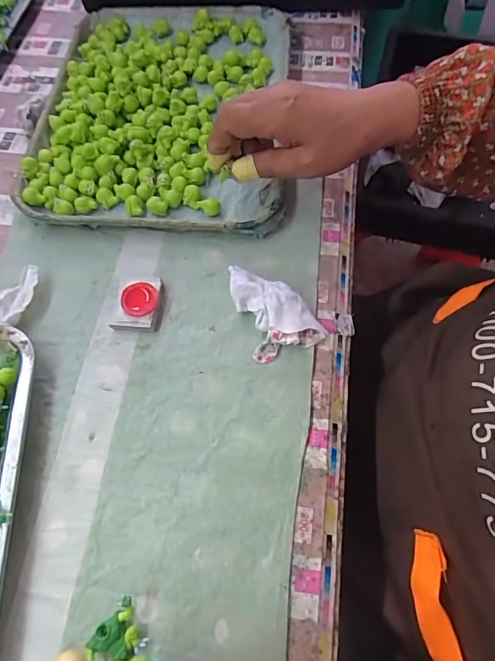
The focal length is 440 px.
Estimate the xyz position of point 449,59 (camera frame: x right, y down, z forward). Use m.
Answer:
(0.163, -0.218, 0.365)

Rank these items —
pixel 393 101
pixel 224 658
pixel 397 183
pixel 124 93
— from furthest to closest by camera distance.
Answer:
1. pixel 397 183
2. pixel 124 93
3. pixel 393 101
4. pixel 224 658

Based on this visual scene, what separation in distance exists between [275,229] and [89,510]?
11.20 inches

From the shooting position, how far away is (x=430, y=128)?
1.203ft

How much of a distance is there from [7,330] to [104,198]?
16.1 cm

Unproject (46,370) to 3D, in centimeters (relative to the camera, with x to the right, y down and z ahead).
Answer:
(-16.7, 3.4, 36.3)

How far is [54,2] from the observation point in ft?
2.17

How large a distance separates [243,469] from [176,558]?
7.5 cm

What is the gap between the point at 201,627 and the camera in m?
0.28

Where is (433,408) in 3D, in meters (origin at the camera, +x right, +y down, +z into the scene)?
(0.141, 0.059, 0.338)

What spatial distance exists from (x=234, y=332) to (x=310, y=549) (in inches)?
6.89

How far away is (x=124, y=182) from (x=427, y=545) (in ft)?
1.36

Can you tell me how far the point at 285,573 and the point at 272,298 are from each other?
20.0 centimetres

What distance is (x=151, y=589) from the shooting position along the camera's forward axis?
29.0 cm

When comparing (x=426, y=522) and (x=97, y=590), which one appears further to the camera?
(x=426, y=522)

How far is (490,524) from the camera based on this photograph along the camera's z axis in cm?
27.6

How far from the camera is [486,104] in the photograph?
346mm

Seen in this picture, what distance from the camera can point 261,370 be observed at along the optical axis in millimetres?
358

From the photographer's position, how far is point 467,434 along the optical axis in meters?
0.30

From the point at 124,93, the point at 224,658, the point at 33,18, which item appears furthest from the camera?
the point at 33,18

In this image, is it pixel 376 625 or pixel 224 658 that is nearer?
pixel 224 658

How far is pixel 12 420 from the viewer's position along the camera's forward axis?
1.047ft

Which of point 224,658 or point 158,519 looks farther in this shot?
point 158,519
